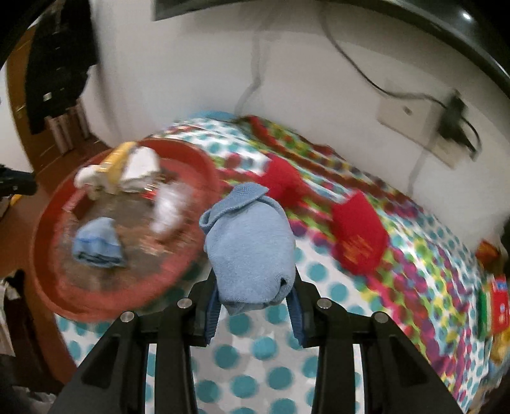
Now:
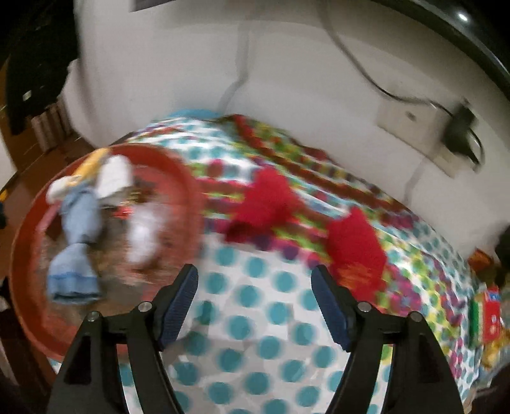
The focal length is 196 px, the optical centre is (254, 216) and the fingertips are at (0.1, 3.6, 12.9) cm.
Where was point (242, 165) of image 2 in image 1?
[257, 158]
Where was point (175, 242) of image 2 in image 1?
[195, 219]
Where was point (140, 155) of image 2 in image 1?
[165, 148]
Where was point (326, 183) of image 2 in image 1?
[333, 175]
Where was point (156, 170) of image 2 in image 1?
[179, 162]
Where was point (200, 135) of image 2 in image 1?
[219, 133]
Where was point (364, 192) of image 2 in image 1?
[369, 183]
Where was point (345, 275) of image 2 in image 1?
[349, 250]
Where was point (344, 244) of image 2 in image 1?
[347, 223]
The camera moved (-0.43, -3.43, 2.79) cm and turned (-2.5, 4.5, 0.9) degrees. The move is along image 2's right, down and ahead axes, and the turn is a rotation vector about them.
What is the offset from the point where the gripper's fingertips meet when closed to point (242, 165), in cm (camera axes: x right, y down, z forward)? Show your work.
Same point in image 1: (257, 158)
Lens distortion: too large to triangulate
Depth ≈ 28.1 cm
Right of the camera ≈ -1.7 cm
Down from the camera ≈ -7.5 cm
From the fingertips = (right, down, depth) - fingertips = (-1.7, -7.5, 28.1) - (0.1, 3.6, 12.9) = (-1.8, -11.1, 15.2) cm
Between the fingers? no
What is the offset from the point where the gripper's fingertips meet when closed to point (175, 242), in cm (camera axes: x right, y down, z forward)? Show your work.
Same point in image 1: (195, 219)
Lens distortion: small
Corrected for the turn = (195, 219) rotated by (2.5, -4.5, -0.9) degrees = (178, 211)
Disparity in y = 211 - 242 = -31 px
Pixels from centre = 211 - 216 = -5 px
Depth = (focal length · move down - pixels from centre · move ahead) / disparity = (196 · (-3.43) - (-5) · 2.79) / (-31) = (-672.28 - (-13.95)) / (-31) = -658.33 / (-31) = 21.2 cm
Right of the camera ≈ -9.2 cm
Down from the camera ≈ 3.0 cm
From the fingertips = (right, down, depth) - fingertips = (-9.2, 3.0, 21.2) - (0.1, 3.6, 12.9) = (-9.3, -0.6, 8.3) cm
Between the fingers? no
